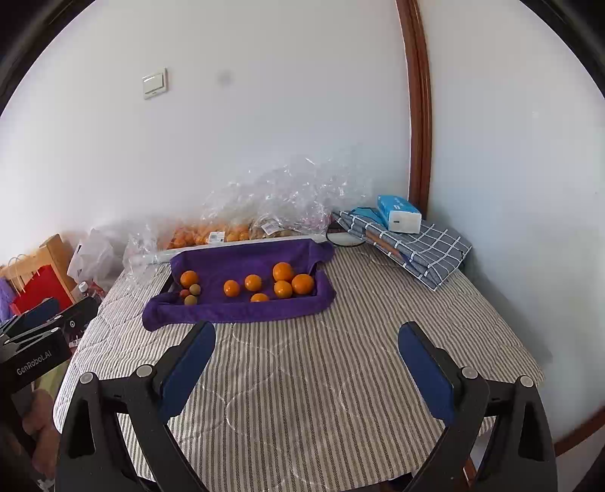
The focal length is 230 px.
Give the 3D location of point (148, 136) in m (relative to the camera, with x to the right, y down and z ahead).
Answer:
(-0.484, -0.367, 0.516)

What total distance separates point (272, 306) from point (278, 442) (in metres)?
0.22

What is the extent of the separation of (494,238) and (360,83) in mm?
562

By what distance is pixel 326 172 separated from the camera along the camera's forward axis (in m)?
0.52

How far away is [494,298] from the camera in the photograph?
1.406ft

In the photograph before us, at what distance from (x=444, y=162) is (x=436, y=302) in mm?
437

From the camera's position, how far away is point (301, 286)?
0.41 m

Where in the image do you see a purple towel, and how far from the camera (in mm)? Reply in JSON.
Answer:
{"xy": [242, 257], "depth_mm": 542}

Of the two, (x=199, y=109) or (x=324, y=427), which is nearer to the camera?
(x=324, y=427)

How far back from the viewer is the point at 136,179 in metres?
0.57

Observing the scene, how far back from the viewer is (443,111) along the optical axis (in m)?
0.49

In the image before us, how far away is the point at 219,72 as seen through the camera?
1.532ft

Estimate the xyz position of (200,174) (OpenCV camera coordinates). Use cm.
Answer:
(-31.5, -24.6, 61.0)

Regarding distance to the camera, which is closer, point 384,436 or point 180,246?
point 384,436

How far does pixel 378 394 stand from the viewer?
258 mm

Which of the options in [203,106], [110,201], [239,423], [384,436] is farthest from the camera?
[110,201]

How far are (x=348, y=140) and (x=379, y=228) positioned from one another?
0.31 m

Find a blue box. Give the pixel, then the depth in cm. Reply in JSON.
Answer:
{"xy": [401, 216], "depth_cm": 53.1}

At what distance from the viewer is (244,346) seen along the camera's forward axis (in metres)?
0.34
